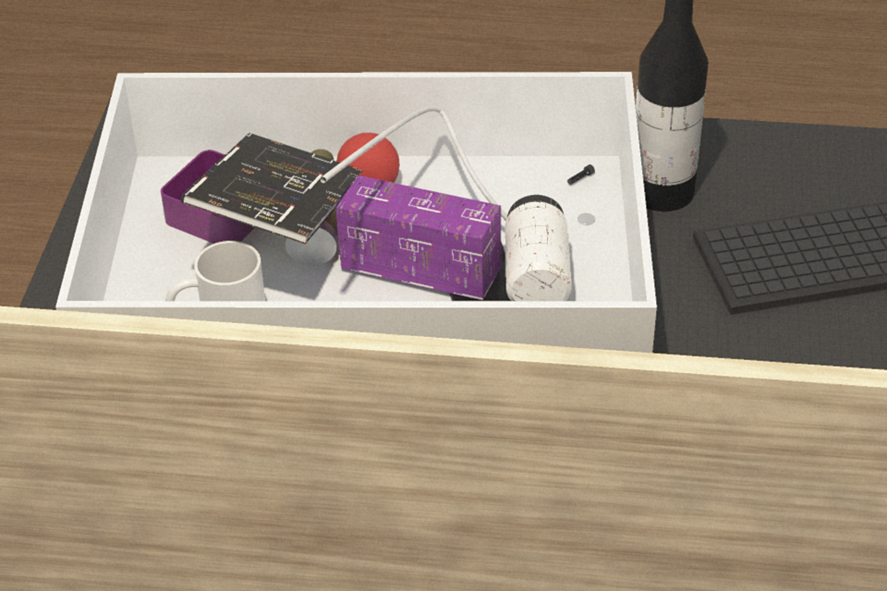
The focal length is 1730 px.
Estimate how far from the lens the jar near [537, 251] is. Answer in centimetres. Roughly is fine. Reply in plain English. That's 183 centimeters.
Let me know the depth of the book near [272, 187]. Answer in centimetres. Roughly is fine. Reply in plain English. Roughly 186 centimeters.
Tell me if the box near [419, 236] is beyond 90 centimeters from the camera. Yes
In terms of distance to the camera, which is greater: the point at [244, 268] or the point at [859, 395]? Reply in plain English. Farther: the point at [244, 268]
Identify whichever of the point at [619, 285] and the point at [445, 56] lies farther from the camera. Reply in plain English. The point at [445, 56] is deeper.
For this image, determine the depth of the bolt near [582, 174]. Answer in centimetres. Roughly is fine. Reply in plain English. I'd say 205 centimeters.
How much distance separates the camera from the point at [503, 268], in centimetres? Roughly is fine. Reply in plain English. I'd say 193 centimeters.
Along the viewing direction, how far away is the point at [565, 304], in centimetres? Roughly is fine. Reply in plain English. Close to 173 centimeters.
